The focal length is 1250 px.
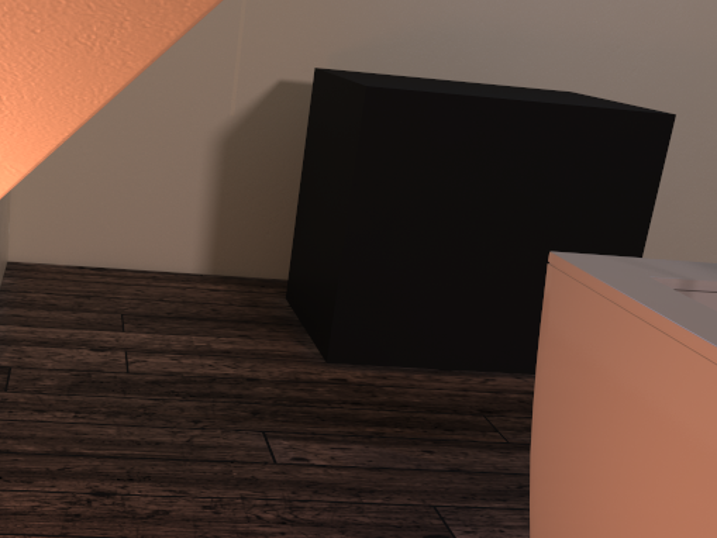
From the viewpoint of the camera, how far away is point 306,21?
443cm

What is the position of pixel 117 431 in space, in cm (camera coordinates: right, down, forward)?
(-54, 37, 278)

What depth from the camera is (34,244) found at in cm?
440

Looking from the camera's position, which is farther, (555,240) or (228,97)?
(228,97)

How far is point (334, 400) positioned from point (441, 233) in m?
0.61

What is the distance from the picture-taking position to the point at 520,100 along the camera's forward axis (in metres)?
3.48

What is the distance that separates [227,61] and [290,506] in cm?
228

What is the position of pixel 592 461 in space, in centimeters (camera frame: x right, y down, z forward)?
(30, 25, 160)

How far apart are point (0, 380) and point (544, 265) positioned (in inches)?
60.9

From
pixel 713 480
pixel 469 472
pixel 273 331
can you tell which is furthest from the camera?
pixel 273 331

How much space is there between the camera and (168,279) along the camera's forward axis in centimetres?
440

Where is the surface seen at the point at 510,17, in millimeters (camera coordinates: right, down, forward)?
(525, -868, 4565)

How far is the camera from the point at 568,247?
3.61 m

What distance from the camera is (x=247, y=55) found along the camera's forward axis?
4.41 metres

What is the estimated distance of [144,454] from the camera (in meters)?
2.66

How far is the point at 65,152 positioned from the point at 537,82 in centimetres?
169

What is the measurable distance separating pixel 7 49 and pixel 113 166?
11.8 ft

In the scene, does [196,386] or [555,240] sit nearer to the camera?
[196,386]

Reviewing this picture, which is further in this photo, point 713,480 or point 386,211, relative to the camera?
point 386,211

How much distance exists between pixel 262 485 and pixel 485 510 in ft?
1.53

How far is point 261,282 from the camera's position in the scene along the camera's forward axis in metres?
4.53

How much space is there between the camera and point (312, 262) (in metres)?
3.90

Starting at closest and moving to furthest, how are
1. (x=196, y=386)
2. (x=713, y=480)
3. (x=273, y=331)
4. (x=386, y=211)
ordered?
1. (x=713, y=480)
2. (x=196, y=386)
3. (x=386, y=211)
4. (x=273, y=331)
